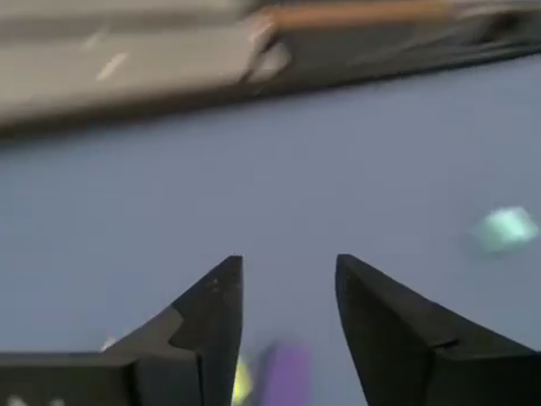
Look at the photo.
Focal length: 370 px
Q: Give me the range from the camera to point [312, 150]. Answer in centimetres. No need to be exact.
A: 33
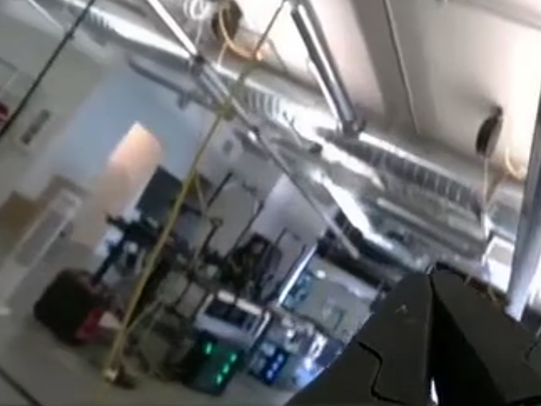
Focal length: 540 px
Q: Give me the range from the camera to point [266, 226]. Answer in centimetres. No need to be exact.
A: 517
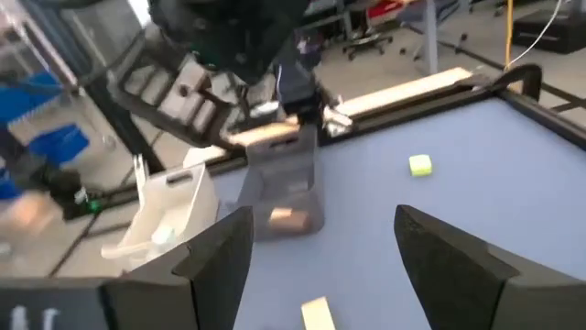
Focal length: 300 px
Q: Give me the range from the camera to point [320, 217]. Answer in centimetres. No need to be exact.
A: 43
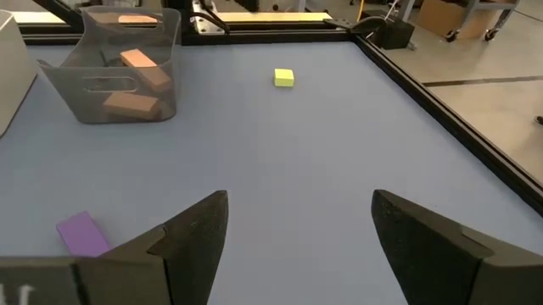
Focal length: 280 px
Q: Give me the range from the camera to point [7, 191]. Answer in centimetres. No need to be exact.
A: 26
